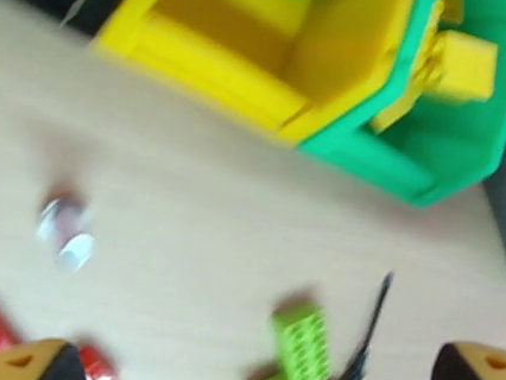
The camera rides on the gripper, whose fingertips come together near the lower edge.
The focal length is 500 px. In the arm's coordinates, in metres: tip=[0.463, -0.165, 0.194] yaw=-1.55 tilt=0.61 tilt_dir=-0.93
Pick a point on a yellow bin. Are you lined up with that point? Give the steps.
Yellow bin: at (179, 57)
Spot straight below the gripper: (80, 174)
Offset right in the image ≈ 0.039 m
Offset up in the image ≈ 0.059 m
Image right, in the arm's axes = (cos(yaw), sin(yaw)) = (cos(-1.55), sin(-1.55)) = (0.021, -1.000)
Image up, in the arm's axes = (-sin(yaw), cos(yaw)) = (1.000, 0.021)
Move = offset right * image right + offset up * image up = 0.039 * (0.021, -1.000) + 0.059 * (1.000, 0.021) = (0.060, -0.038) m
Goal = tip + move = (0.463, -0.165) + (0.060, -0.038) = (0.523, -0.203) m
Distance to move = sqrt(0.060^2 + (-0.038)^2) = 0.071 m
Lined up (within 0.02 m)? 0.071 >= 0.02, so no
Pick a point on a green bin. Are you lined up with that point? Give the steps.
Green bin: at (393, 171)
Spot straight below the gripper: (80, 174)
Offset right in the image ≈ 0.176 m
Offset up in the image ≈ -0.009 m
Image right, in the arm's axes = (cos(yaw), sin(yaw)) = (cos(-1.55), sin(-1.55)) = (0.021, -1.000)
Image up, in the arm's axes = (-sin(yaw), cos(yaw)) = (1.000, 0.021)
Move = offset right * image right + offset up * image up = 0.176 * (0.021, -1.000) + (-0.009) * (1.000, 0.021) = (-0.005, -0.176) m
Goal = tip + move = (0.463, -0.165) + (-0.005, -0.176) = (0.458, -0.341) m
Distance to move = sqrt((-0.005)^2 + (-0.176)^2) = 0.176 m
Lined up (within 0.02 m)? 0.176 >= 0.02, so no
